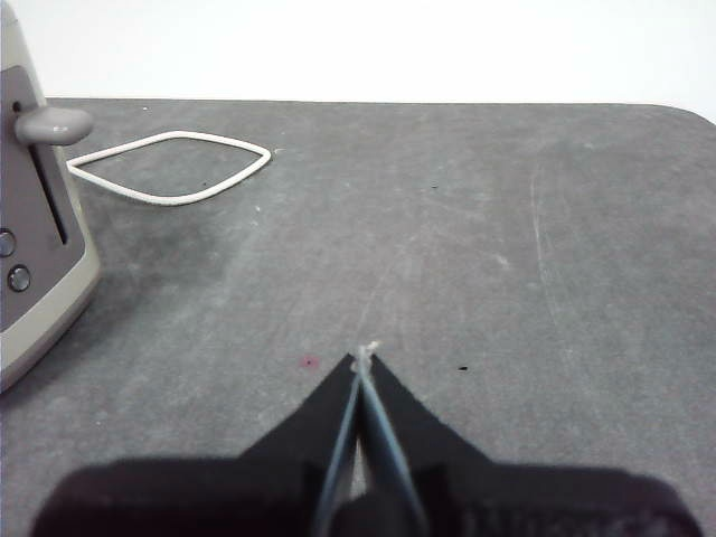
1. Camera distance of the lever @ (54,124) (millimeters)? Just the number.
241
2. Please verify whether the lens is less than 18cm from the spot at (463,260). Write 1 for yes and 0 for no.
0
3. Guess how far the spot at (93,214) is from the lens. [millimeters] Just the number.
437
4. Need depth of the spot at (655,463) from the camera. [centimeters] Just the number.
24.0
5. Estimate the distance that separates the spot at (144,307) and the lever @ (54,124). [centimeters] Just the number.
13.2
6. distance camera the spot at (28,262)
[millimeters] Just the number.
259
